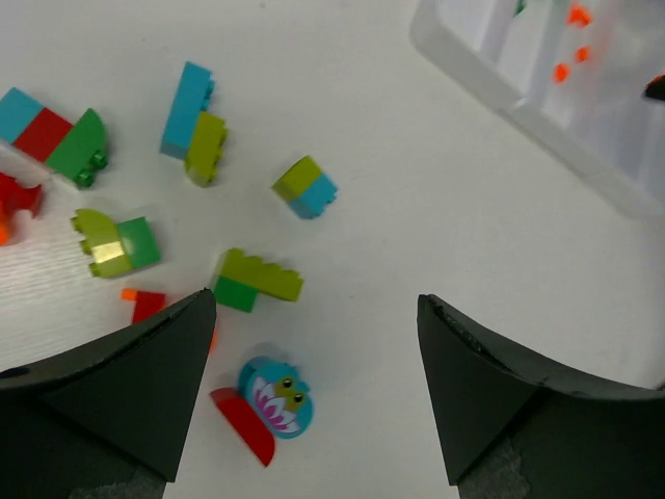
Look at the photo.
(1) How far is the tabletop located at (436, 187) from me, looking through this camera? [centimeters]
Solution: 42.3 centimeters
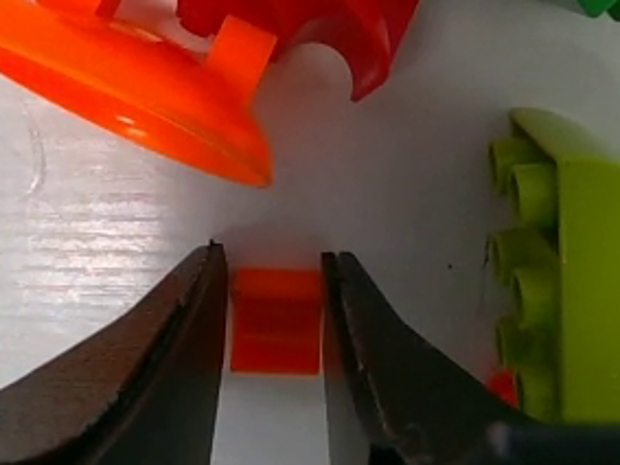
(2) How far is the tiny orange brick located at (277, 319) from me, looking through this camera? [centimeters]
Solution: 14.9 centimeters
